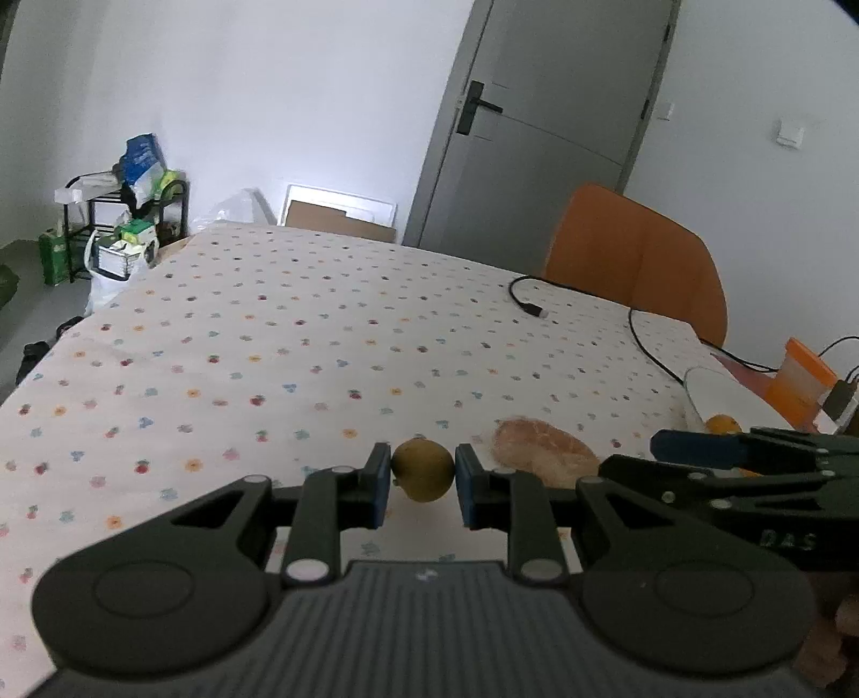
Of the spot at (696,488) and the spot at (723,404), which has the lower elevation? the spot at (723,404)
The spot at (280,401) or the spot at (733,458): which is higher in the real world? the spot at (733,458)
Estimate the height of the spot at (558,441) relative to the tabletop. ~0.7 in
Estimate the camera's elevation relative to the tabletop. ~5.7 in
